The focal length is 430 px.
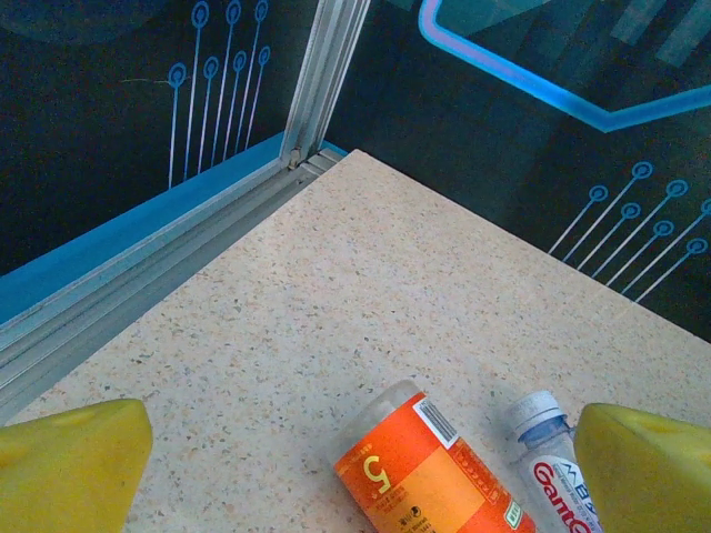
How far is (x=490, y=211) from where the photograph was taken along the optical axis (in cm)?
49.9

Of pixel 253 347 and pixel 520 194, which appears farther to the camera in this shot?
pixel 520 194

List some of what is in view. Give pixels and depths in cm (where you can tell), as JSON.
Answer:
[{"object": "clear bottle", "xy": [550, 468]}, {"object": "orange-labelled bottle", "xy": [428, 472], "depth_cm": 18.0}]

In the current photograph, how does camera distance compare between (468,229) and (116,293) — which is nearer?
(116,293)

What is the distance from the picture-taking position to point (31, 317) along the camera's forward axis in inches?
9.59

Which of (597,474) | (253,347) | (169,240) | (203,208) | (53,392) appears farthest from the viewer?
(203,208)

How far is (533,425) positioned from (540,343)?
0.133 m

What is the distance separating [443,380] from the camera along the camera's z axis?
0.301m

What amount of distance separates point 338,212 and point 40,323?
9.64 inches

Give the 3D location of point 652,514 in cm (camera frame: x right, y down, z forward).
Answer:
(4.8, 4.0, 6.9)

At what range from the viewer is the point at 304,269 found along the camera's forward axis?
33.4cm

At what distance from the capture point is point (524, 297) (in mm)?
413

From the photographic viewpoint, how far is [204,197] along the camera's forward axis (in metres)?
0.403

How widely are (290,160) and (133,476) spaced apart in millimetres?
443

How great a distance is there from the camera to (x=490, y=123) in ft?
1.486

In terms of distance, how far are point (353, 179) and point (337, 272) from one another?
15.3 centimetres

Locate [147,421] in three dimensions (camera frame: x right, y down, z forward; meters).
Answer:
(-0.046, 0.034, 0.095)

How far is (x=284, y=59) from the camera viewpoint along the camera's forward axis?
0.422 meters
